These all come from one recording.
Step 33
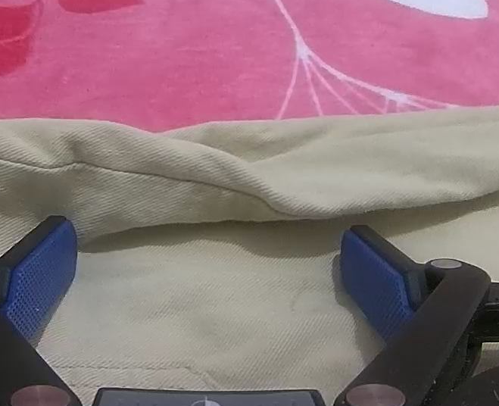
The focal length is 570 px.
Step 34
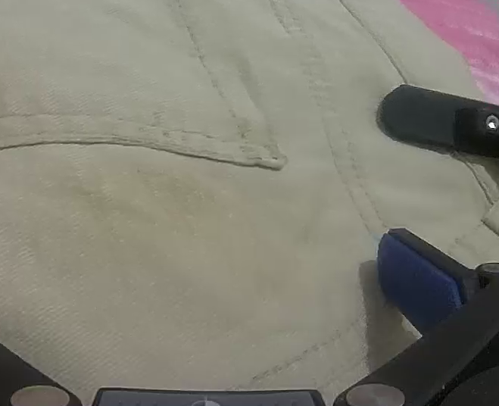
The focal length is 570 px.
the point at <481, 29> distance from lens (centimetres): 62.7
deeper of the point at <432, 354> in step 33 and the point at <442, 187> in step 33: point at <442, 187> in step 33
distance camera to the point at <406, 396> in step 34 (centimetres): 6.8
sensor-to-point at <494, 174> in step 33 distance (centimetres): 18.4
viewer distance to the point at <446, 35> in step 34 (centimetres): 55.5
